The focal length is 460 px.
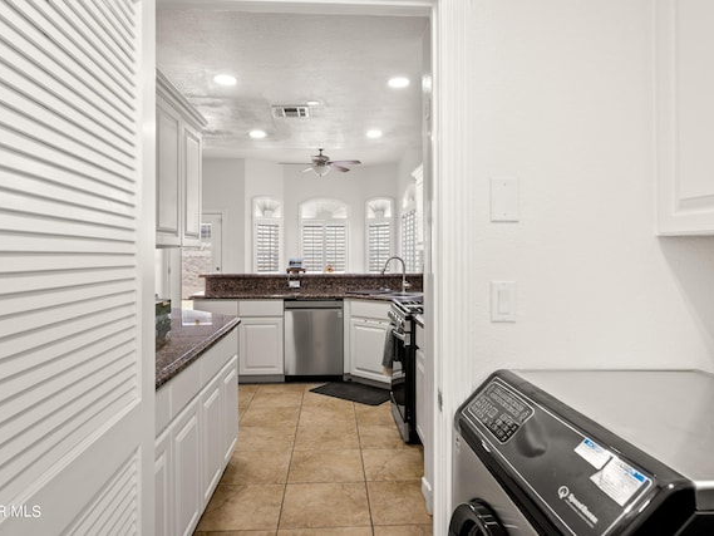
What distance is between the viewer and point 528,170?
4.31 feet

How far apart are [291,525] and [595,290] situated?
5.78ft

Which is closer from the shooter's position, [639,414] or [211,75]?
[639,414]

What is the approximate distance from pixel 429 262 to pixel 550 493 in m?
1.66

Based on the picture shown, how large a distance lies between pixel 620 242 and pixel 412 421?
2.13m

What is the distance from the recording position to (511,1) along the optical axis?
1308 mm

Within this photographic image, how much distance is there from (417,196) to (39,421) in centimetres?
510

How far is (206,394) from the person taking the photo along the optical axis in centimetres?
213

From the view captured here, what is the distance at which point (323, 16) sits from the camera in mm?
2849

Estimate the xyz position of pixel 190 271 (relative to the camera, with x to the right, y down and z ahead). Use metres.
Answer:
(-3.02, 0.07, 8.24)

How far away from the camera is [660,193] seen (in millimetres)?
1292

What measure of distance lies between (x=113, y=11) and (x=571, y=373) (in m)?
1.43

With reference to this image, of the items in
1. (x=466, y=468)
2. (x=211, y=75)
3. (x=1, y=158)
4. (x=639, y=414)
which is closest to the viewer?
(x=1, y=158)

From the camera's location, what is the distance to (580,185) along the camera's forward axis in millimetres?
1323

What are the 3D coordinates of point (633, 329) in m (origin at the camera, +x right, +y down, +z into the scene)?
(0.80, 0.18, 1.32)

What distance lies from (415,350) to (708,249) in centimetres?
187

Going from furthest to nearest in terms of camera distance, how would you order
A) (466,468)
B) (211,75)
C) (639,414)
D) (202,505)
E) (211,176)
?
(211,176)
(211,75)
(202,505)
(466,468)
(639,414)

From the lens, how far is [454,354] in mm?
1307

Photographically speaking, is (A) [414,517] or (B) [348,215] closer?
(A) [414,517]

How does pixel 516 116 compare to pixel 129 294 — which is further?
pixel 516 116

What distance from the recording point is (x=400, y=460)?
289 centimetres

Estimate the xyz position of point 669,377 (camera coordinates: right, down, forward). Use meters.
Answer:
(0.84, 0.29, 1.23)

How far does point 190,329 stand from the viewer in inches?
98.0
